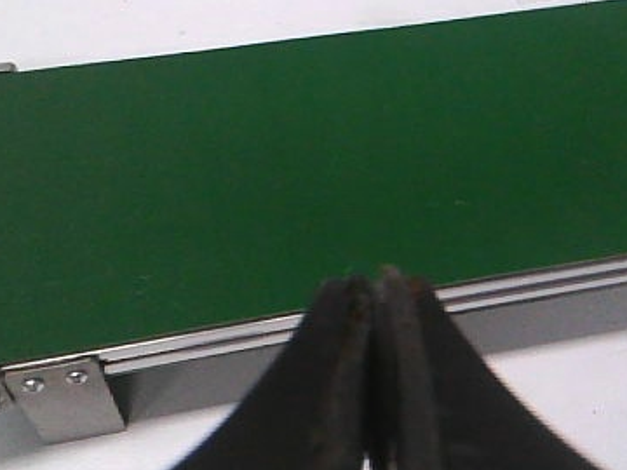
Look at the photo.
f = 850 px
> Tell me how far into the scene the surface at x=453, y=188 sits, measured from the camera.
about 366 millimetres
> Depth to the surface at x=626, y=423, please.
about 382 millimetres
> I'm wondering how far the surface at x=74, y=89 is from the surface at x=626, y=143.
about 254 millimetres
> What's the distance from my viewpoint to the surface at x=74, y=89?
about 399 millimetres
